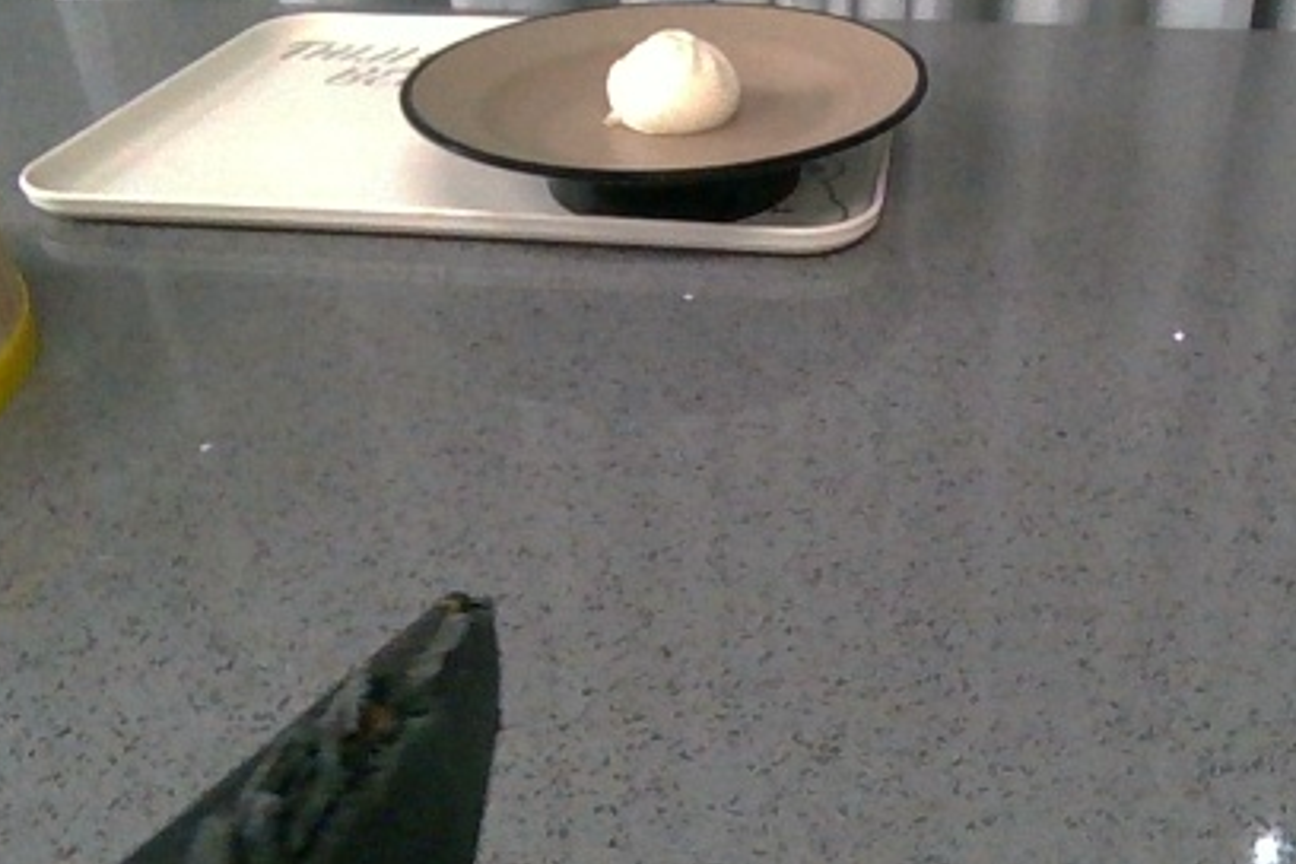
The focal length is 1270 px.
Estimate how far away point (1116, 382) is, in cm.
43.1
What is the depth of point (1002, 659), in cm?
31.9
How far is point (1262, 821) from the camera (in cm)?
27.6
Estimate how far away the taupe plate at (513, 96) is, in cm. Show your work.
Real size ≈ 21.9 cm
Edge pixels: (401, 93), (922, 93)
Apparent size = 922 - 401 = 521 px
Depth = focal length * real size / apparent size = 1270 * 21.9 / 521 = 53.4 cm
